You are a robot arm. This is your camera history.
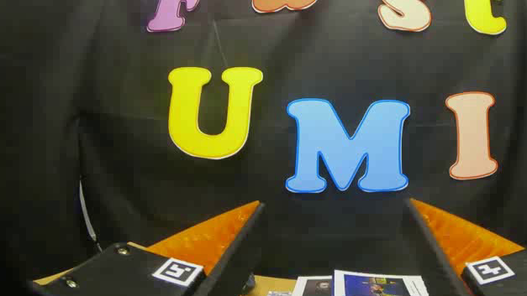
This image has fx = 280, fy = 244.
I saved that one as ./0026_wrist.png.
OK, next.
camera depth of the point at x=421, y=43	0.641 meters
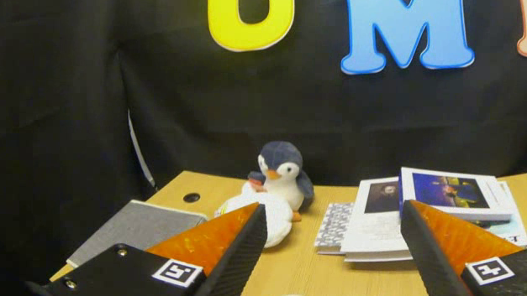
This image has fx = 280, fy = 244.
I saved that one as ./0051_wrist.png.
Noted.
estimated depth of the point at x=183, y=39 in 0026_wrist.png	0.890 meters
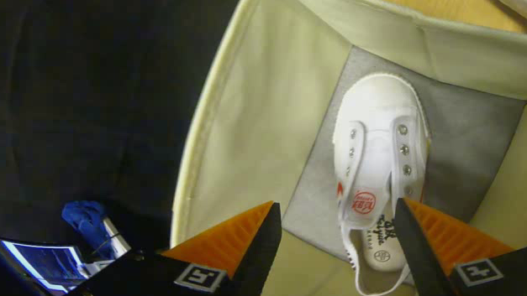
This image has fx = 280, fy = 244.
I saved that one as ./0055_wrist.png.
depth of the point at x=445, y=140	0.230 meters
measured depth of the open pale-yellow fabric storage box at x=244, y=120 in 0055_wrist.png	0.201 meters
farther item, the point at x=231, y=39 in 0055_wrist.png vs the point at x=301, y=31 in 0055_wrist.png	the point at x=301, y=31 in 0055_wrist.png
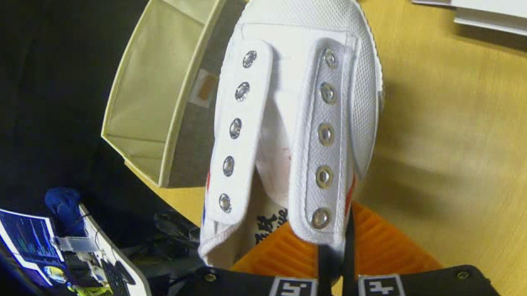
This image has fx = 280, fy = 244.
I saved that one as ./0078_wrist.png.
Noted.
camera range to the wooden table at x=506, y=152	0.228 meters
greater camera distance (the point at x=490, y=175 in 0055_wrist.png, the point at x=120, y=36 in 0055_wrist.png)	the point at x=120, y=36 in 0055_wrist.png
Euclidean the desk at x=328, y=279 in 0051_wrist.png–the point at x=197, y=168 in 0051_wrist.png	0.771 meters
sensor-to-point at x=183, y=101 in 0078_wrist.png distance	0.282 meters
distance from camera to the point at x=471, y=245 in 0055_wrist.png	0.082 meters
